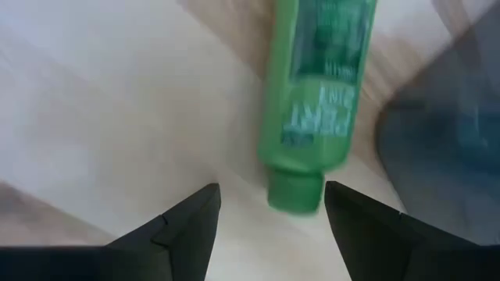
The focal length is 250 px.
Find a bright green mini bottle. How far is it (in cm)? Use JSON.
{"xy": [322, 26], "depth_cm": 9.2}
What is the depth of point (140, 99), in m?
0.10
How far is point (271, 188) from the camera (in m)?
0.11
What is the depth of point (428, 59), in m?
0.14
